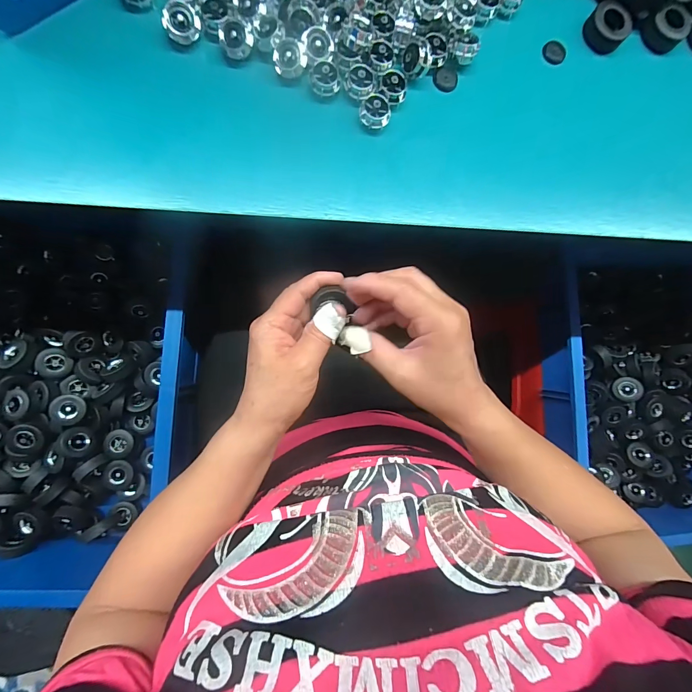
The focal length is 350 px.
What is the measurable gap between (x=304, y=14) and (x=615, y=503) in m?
0.473

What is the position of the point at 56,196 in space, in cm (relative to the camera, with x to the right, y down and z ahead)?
(-20.9, -10.8, 25.0)

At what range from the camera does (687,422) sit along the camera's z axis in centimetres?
54.3

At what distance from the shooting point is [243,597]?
7.52 inches

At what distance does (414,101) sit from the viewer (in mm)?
296

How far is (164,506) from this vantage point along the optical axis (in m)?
0.277

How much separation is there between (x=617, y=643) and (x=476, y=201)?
29.4cm

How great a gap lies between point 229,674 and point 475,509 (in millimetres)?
162

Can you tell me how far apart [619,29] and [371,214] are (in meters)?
0.307

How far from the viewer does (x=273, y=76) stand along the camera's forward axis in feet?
0.912

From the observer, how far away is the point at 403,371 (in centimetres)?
25.2

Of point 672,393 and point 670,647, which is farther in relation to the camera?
point 672,393

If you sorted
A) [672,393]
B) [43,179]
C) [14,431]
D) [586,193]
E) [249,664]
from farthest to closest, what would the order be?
[672,393], [14,431], [586,193], [43,179], [249,664]

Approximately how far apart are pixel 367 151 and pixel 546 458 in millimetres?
294

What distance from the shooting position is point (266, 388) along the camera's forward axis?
253 millimetres

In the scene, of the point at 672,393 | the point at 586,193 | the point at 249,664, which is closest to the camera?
the point at 249,664

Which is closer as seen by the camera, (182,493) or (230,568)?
(230,568)

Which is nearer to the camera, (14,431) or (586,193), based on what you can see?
(586,193)

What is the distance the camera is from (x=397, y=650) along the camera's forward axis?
0.554 ft

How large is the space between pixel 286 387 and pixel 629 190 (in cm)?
36.7

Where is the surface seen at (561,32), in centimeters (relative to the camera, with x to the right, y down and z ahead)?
(20.4, -29.7, 32.8)

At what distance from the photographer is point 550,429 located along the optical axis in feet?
1.806

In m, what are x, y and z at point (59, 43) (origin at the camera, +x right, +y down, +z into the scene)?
(-0.217, -0.229, 0.263)
